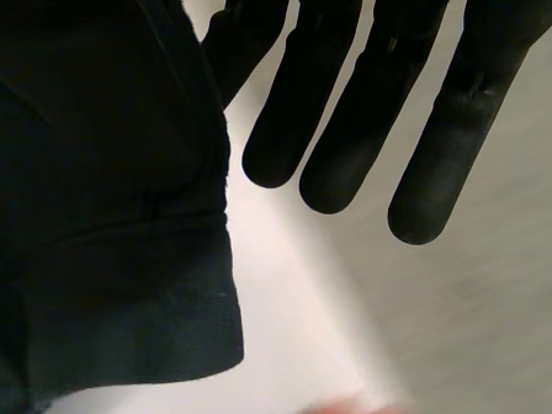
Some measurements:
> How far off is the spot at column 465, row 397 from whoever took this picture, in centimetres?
61.6 cm
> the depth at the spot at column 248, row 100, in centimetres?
69.3 cm
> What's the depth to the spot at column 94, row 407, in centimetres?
31.3 cm
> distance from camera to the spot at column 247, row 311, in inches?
20.0 in
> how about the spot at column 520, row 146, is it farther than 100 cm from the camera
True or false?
False
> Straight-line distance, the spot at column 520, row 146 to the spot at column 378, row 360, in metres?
0.327 m
